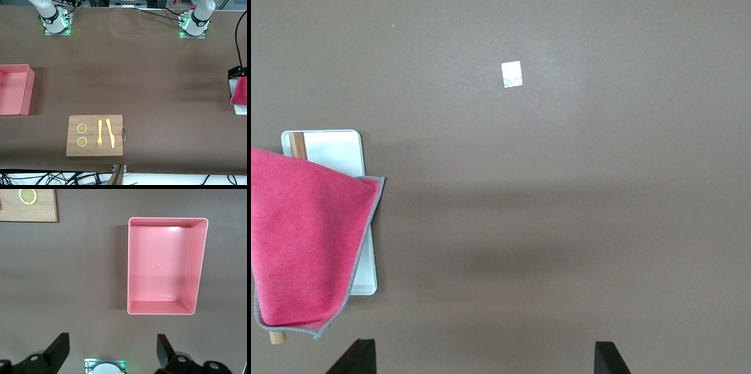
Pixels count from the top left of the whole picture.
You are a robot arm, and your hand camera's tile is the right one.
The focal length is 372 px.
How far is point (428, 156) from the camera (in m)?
0.509
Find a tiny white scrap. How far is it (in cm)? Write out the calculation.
Position in the image: (512, 73)
Opposite edges: (510, 62), (514, 86)
Span in the image = √((514 − 510)² + (86 − 62)²) = 24 px
True span ≈ 3.1 cm
Depth = focal length × true span / span in the image = 372 × 3.1 / 24 = 48.1 cm
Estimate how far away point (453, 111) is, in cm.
49.5
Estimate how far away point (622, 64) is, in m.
0.477
